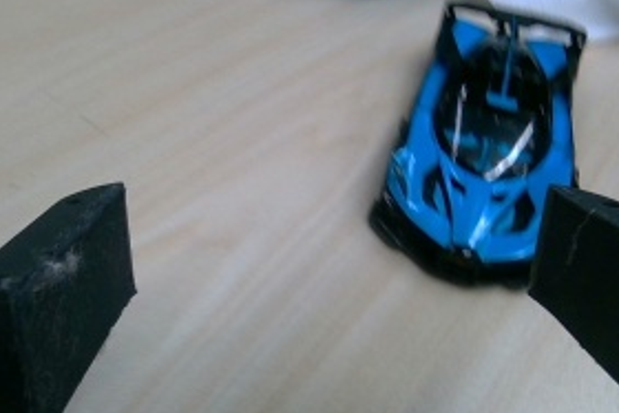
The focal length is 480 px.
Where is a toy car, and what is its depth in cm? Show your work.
Position in the image: (483, 153)
Edge pixels: (412, 117), (576, 176)
Size in pixels = sqrt((576 - 412)^2 + (176 - 117)^2) = 174 px
Actual size ≈ 6.3 cm
Distance = focal length * actual size / size in pixels = 480 * 6.3 / 174 = 17.4 cm
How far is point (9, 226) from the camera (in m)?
0.173
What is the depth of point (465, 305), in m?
0.160
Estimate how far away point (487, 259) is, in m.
0.156
